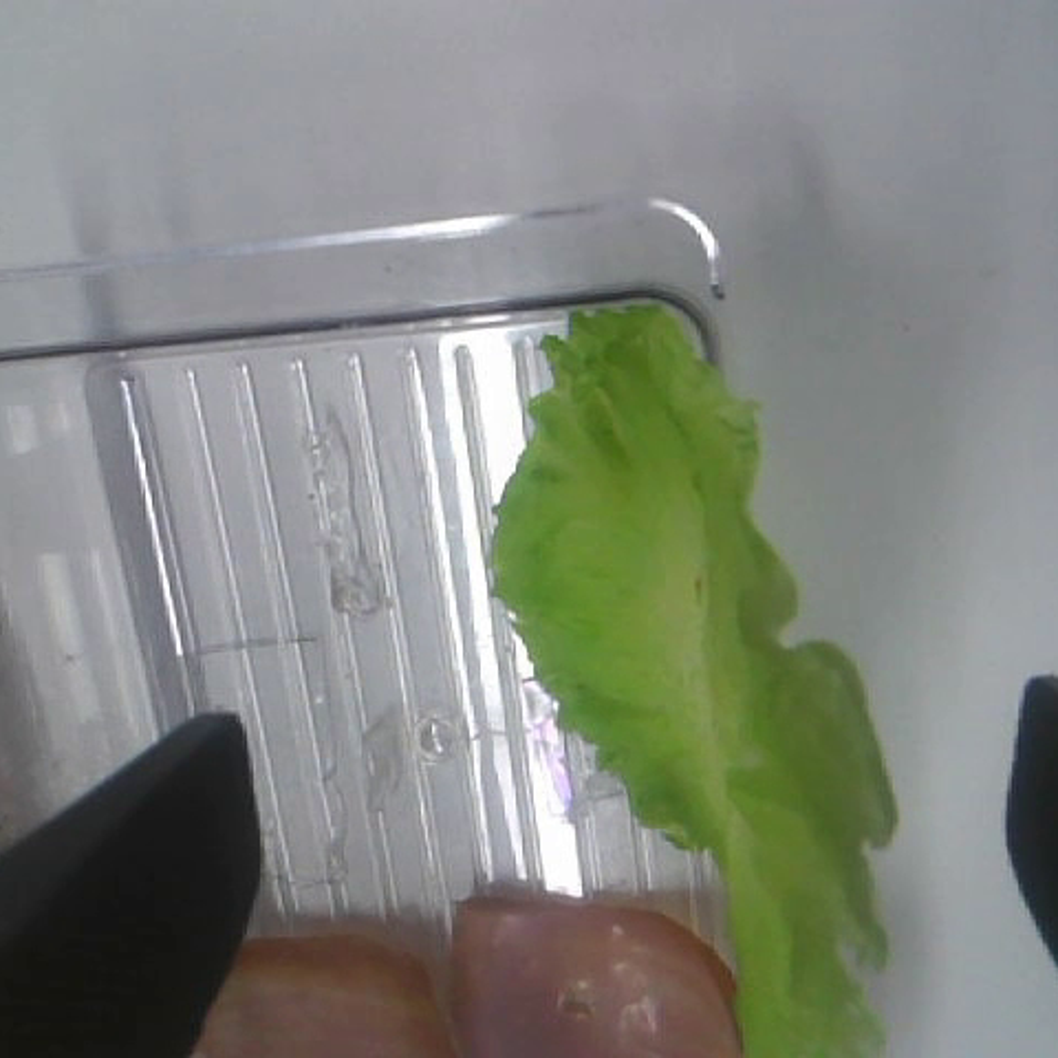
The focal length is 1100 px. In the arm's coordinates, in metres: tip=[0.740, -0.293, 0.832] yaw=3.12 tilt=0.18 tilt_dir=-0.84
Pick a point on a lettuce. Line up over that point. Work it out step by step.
Lettuce: pixel (668, 664)
Spot straight below the gripper: (656, 572)
Offset right in the image: about 0.002 m
Offset up in the image: about -0.018 m
Image right, in the arm's axes = (cos(yaw), sin(yaw)) = (cos(3.12), sin(3.12)) = (-1.000, 0.022)
Image up, in the arm's axes = (-sin(yaw), cos(yaw)) = (-0.022, -1.000)
Move = offset right * image right + offset up * image up = 0.002 * (-1.000, 0.022) + (-0.018) * (-0.022, -1.000) = (-0.002, 0.018) m
New position = tip + move = (0.740, -0.293) + (-0.002, 0.018) = (0.738, -0.275) m
Length of the move = sqrt((-0.002)^2 + 0.018^2) = 0.018 m
Already lined up (within 0.02 m)? 0.018 < 0.02, so yes
